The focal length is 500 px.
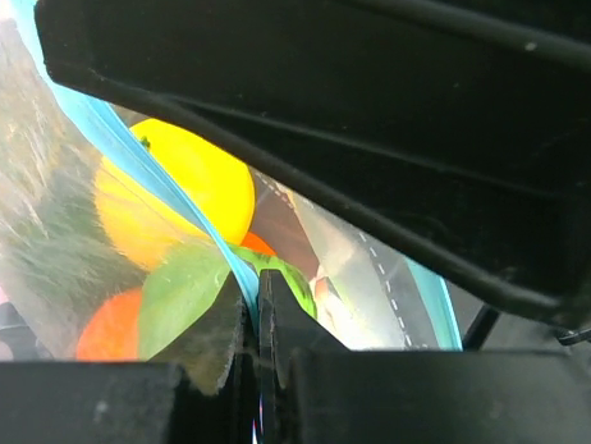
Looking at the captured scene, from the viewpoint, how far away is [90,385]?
0.106 ft

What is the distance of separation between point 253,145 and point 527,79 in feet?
0.102

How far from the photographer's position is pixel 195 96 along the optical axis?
0.066 metres

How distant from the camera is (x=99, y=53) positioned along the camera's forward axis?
0.068 meters

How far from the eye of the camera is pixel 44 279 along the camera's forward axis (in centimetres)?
19.8

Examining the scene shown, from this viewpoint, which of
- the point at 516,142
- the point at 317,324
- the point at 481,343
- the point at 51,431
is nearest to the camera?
the point at 51,431

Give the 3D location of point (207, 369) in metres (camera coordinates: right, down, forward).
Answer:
(-0.013, 0.022, 0.074)

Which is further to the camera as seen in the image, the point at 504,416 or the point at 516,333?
the point at 516,333

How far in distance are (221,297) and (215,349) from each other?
30 mm

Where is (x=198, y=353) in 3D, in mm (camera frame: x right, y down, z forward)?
(-16, 21, 81)

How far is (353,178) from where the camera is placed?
0.190ft

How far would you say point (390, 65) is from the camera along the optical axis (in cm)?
5.3

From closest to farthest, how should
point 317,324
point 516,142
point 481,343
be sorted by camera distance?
point 516,142
point 317,324
point 481,343

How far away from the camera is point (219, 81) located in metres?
0.063

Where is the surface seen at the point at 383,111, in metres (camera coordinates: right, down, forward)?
(0.010, -0.012, 0.057)

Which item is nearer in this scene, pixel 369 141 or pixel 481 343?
pixel 369 141

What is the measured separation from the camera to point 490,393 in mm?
33

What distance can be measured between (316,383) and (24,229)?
19.2 centimetres

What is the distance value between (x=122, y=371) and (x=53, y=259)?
0.588 feet

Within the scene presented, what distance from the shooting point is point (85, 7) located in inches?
2.55

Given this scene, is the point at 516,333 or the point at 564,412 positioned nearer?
the point at 564,412

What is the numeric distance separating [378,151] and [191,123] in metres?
0.026
